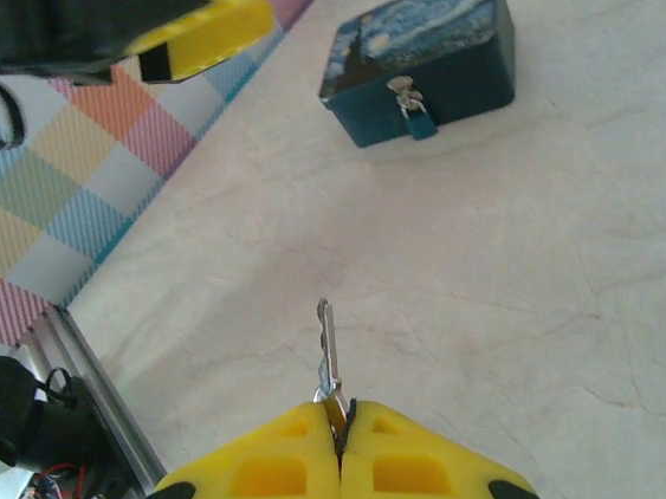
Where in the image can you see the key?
(328, 343)

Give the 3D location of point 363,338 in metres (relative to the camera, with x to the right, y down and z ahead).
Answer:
(0.025, 0.071, 0.371)

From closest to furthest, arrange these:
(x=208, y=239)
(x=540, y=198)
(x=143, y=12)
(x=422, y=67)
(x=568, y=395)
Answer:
(x=143, y=12), (x=568, y=395), (x=540, y=198), (x=422, y=67), (x=208, y=239)

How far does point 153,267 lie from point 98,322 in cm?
10.2

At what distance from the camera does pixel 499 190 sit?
1.243 ft

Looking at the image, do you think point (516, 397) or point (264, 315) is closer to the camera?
point (516, 397)

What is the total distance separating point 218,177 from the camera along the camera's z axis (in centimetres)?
64.2

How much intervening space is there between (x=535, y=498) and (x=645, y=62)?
423 millimetres

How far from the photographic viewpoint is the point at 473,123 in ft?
1.429

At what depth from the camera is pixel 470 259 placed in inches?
14.11

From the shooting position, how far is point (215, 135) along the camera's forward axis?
0.720 metres

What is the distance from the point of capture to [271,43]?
0.841 meters

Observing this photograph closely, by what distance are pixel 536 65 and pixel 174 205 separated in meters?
0.491

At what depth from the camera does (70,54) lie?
0.484 ft

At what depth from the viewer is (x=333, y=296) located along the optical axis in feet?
1.355

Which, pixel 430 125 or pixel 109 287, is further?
pixel 109 287

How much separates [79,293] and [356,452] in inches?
28.28

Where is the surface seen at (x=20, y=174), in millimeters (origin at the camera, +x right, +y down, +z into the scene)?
(-438, -105, 646)
